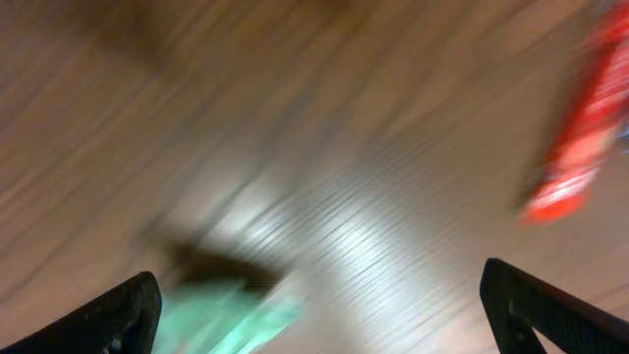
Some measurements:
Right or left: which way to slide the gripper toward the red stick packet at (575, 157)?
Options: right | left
right
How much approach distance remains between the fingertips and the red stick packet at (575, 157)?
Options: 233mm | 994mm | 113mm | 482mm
113mm
